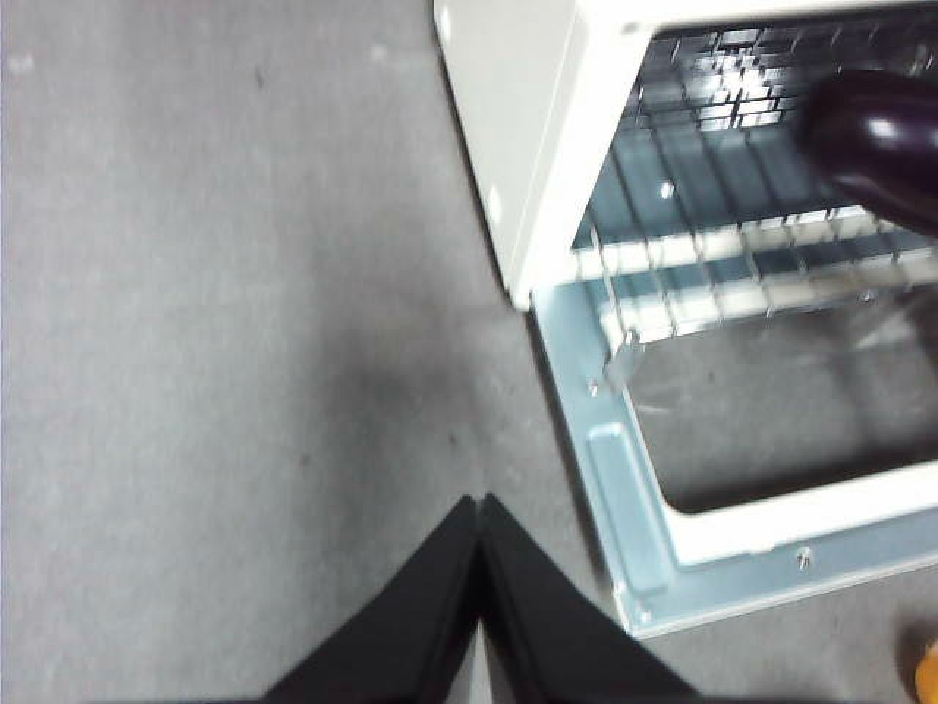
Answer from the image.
(1) where's the glossy dark-purple eggplant from the tool tip, lateral vertical and depth
A) 17.4 centimeters to the left, 4.9 centimeters down, 18.9 centimeters forward B) 17.4 centimeters to the right, 4.9 centimeters up, 18.9 centimeters forward C) 17.4 centimeters to the right, 4.9 centimeters down, 18.9 centimeters forward D) 17.4 centimeters to the left, 4.9 centimeters up, 18.9 centimeters forward
Solution: B
